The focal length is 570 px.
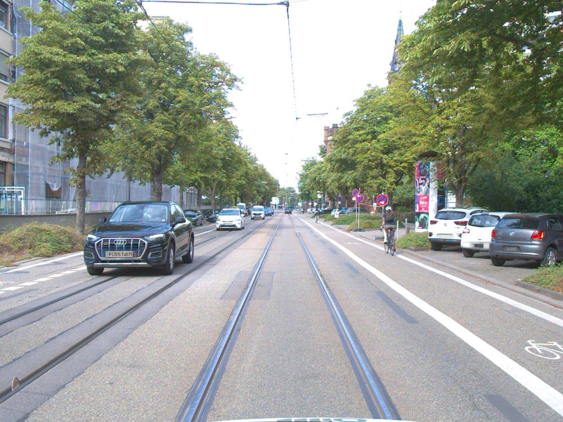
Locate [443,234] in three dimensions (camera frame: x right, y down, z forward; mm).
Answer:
(6115, 838, 21362)

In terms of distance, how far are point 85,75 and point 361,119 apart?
26575 mm

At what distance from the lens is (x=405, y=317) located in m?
8.05

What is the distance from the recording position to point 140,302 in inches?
362

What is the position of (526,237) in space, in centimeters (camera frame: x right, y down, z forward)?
(656, 67, 1507)

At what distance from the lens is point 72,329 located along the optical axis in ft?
23.2

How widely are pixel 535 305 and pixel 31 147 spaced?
43364 millimetres

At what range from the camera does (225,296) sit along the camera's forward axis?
9864 mm

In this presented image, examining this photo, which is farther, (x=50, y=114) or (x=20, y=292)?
(x=50, y=114)

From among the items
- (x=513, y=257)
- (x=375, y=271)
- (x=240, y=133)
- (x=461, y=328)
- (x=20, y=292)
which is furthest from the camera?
(x=240, y=133)

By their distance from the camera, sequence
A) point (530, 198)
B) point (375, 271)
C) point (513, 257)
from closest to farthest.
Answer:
point (375, 271), point (513, 257), point (530, 198)

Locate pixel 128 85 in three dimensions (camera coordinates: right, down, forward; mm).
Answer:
(-6729, -5259, 25132)

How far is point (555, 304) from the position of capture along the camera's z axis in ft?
32.0

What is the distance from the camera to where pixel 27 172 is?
1765 inches

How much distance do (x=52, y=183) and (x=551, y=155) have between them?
135 feet

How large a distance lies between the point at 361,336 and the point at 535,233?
33.0ft

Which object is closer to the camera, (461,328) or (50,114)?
(461,328)

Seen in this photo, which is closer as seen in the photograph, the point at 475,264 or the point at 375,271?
the point at 375,271

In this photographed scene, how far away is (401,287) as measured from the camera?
1127cm

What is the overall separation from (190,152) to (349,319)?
35.6 metres

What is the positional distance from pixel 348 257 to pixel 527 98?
7.15 meters

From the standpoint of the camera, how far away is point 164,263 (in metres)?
13.1

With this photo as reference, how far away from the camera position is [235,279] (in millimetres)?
12367
